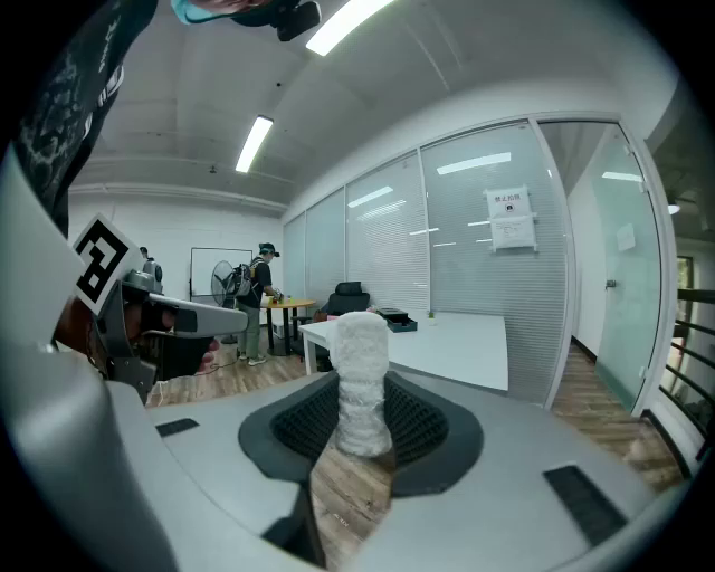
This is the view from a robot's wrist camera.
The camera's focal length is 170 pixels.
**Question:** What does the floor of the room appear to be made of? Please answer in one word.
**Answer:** Wood

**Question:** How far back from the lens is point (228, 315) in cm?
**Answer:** 14.5 cm

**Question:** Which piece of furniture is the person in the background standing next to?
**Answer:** The person is standing next to a table with a yellowish-brown top.

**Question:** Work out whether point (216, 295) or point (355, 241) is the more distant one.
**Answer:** point (216, 295)

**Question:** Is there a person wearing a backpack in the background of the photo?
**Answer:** Yes, a person wearing a backpack is standing in the background.

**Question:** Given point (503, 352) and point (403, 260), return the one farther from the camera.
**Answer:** point (403, 260)

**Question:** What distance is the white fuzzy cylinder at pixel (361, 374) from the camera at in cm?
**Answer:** 9.5 cm

